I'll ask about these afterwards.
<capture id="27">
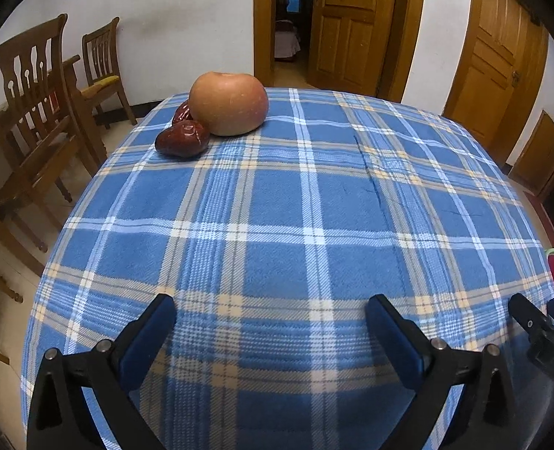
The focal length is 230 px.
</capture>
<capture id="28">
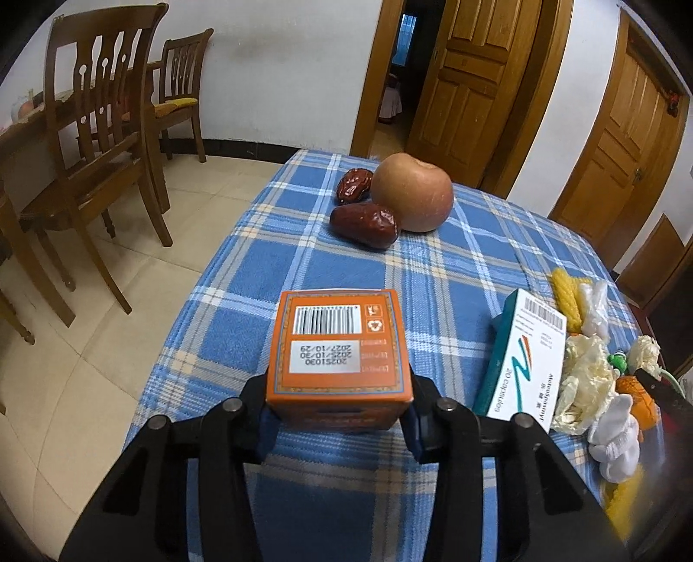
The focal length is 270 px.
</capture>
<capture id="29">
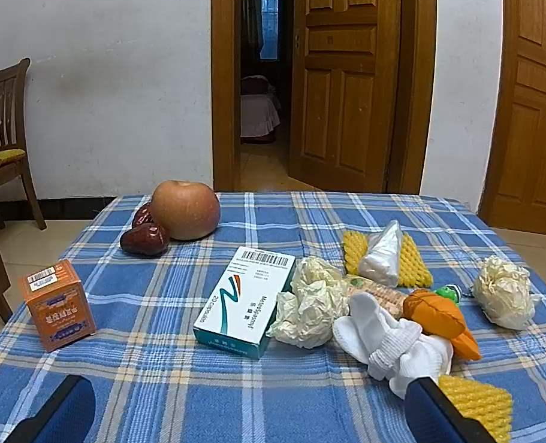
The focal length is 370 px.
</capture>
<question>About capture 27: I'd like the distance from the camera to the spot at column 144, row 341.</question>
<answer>Around 2.7 inches</answer>
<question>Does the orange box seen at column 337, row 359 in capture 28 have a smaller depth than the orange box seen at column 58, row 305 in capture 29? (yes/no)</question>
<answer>Yes</answer>
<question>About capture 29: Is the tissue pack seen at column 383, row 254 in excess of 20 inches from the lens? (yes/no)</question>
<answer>No</answer>
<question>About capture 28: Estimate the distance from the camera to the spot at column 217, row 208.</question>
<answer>Around 45.3 inches</answer>
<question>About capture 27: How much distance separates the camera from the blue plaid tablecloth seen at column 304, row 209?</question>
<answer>Around 6.1 inches</answer>
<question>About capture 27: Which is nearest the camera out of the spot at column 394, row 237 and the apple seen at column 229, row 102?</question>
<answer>The spot at column 394, row 237</answer>
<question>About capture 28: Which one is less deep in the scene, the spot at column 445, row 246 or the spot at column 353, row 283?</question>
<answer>The spot at column 353, row 283</answer>
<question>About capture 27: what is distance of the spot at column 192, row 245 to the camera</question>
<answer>Around 5.3 inches</answer>
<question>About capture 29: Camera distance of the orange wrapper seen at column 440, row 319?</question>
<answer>Around 8.2 inches</answer>
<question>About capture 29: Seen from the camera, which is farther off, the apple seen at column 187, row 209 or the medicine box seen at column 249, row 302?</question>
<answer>The apple</answer>
